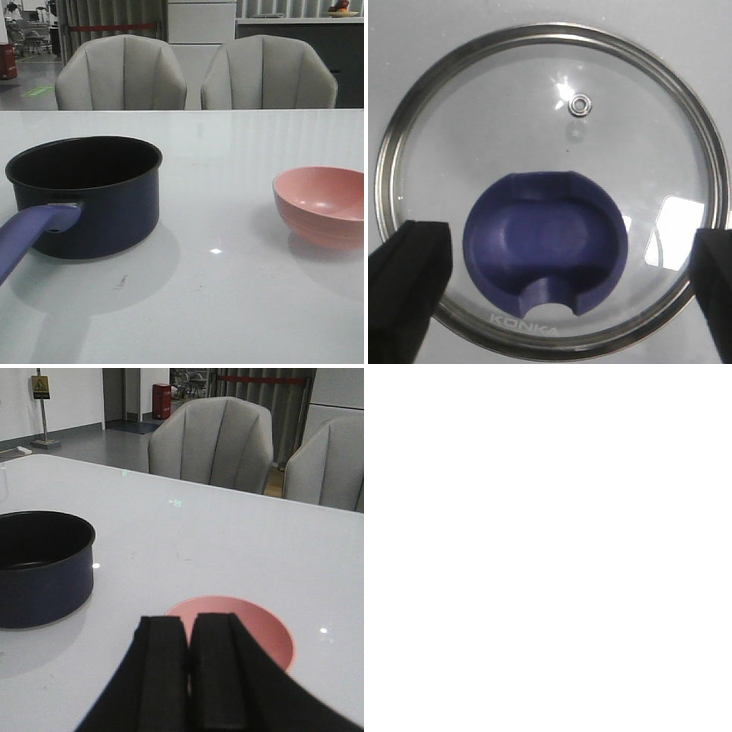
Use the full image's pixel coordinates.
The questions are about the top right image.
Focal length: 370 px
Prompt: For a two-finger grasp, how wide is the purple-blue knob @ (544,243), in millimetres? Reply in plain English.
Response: Around 61 mm across.

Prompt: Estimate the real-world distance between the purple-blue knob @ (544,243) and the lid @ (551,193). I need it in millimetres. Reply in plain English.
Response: My estimate is 21 mm.

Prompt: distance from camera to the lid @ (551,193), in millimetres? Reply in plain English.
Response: The depth is 140 mm.

